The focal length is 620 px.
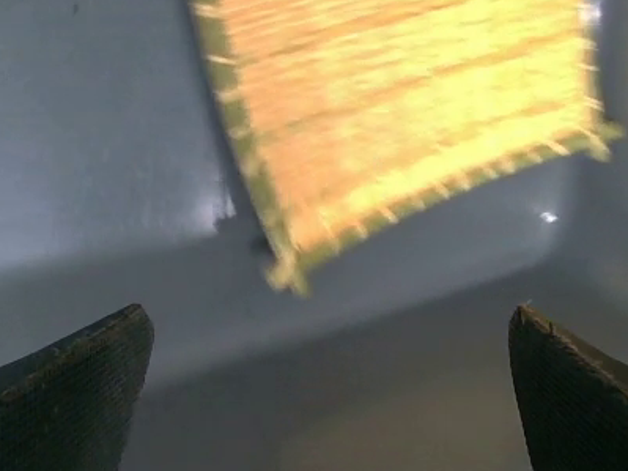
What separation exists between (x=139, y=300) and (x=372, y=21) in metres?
0.16

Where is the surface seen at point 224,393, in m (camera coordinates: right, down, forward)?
(-0.041, 0.072, 0.283)

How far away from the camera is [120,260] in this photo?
0.865 ft

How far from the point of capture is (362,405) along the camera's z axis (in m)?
0.28

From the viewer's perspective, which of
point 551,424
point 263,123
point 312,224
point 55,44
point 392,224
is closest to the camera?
point 551,424

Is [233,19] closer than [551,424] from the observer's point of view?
No

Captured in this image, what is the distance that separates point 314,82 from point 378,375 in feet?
0.47

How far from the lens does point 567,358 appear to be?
0.10m

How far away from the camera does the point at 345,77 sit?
0.875ft

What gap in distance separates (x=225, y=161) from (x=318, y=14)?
0.236ft

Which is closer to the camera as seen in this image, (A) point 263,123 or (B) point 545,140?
(A) point 263,123

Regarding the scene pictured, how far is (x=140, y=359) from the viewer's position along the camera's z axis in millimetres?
142

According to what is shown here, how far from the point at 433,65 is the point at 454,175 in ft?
0.19

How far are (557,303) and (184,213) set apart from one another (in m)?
0.22

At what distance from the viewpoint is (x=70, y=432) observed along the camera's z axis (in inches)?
4.25

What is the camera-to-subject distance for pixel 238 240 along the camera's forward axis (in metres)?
0.29

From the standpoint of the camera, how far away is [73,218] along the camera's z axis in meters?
0.25

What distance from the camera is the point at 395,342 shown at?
0.32 m

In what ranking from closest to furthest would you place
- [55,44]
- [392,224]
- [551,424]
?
1. [551,424]
2. [55,44]
3. [392,224]

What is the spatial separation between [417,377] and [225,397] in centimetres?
9.3

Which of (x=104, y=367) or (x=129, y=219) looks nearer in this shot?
(x=104, y=367)

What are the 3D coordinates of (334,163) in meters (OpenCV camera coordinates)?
(0.009, -0.033, 0.280)

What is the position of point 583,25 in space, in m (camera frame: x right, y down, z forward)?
(0.145, -0.113, 0.324)
